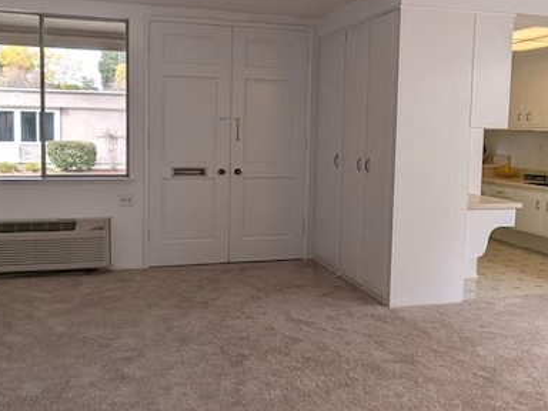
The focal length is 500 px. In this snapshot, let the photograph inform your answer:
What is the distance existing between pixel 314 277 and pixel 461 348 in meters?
1.70

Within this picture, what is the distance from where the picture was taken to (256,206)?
204 inches

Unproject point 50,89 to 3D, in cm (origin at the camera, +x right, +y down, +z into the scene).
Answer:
(-206, -107, 450)

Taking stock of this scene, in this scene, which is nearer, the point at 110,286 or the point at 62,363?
the point at 62,363

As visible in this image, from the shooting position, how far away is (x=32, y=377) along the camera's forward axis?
2712mm

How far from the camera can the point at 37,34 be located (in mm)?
4425

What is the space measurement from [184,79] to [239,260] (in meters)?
1.90

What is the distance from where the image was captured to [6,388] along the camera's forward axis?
2587 mm

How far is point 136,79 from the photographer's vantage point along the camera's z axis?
4.64 meters

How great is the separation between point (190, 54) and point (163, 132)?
0.79 metres

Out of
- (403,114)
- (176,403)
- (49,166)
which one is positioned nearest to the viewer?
(176,403)

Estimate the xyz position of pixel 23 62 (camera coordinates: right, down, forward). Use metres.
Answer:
(-2.28, -1.31, 4.43)

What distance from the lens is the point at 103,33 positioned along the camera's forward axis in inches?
182

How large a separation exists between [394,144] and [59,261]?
305cm

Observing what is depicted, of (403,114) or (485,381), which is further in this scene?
(403,114)

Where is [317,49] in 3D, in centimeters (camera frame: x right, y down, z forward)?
(44, -162, 512)

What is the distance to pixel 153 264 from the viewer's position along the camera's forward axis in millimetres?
4921

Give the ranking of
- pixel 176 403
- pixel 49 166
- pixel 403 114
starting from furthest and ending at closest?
pixel 49 166
pixel 403 114
pixel 176 403

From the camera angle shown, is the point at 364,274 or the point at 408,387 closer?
the point at 408,387

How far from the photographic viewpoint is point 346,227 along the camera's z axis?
4658 millimetres

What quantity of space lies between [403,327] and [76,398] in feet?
7.03

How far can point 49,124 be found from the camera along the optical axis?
454 cm

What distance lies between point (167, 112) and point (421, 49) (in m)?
2.37
